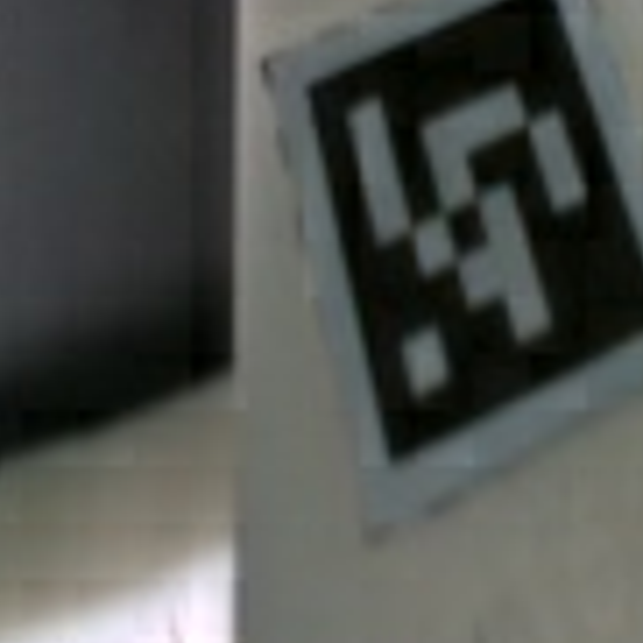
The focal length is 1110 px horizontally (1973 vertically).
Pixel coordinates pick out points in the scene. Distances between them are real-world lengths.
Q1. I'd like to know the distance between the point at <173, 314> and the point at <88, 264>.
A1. approx 1.6 cm

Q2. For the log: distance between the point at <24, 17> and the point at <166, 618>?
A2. It's about 6.3 cm.

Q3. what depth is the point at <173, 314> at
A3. Approximately 21.3 cm.

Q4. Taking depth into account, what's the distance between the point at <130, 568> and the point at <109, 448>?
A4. Roughly 2.1 cm.

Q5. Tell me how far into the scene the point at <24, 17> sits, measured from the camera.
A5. Depth: 19.4 cm.

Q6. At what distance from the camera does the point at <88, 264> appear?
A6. Somewhere near 21.0 cm.

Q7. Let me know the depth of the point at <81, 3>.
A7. The point at <81, 3> sits about 19.4 cm away.

